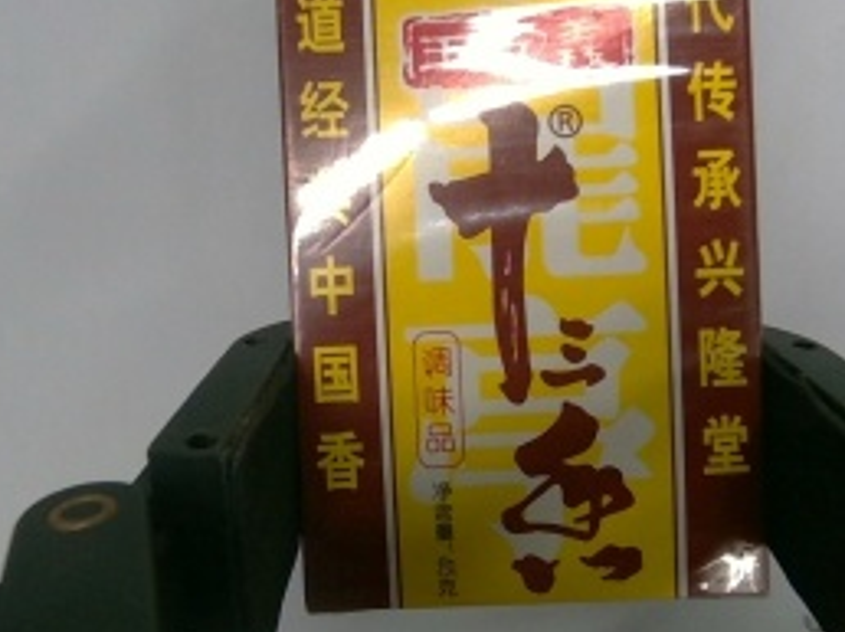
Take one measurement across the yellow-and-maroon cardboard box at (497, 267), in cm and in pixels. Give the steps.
True size ≈ 5.3 cm
Edges: (291, 275), (756, 257)
Size in pixels = √((756 − 291)² + (275 − 257)²) = 465 px
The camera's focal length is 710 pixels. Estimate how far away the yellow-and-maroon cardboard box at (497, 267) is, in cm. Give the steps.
Depth = focal length × true size / size in pixels = 710 × 5.3 / 465 = 8.1 cm
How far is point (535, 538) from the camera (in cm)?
8.1
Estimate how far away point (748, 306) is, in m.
0.08
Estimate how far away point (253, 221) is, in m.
0.14
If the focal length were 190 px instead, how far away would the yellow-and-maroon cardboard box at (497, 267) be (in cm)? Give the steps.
Depth = focal length × true size / size in pixels = 190 × 5.3 / 465 = 2.2 cm
